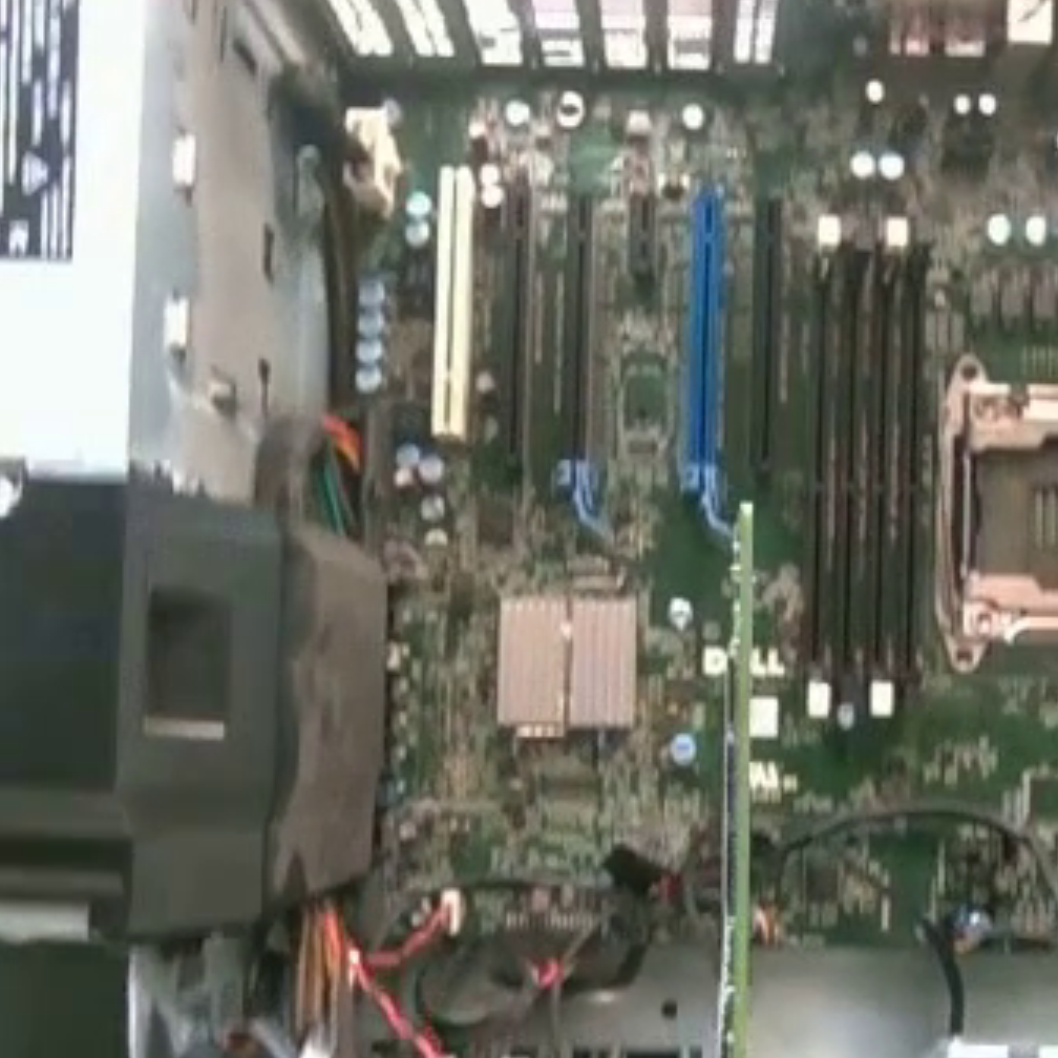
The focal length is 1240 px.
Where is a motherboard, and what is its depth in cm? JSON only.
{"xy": [968, 316], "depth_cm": 40.9}
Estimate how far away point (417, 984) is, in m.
0.400
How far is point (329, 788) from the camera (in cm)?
33.4
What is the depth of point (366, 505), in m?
0.389
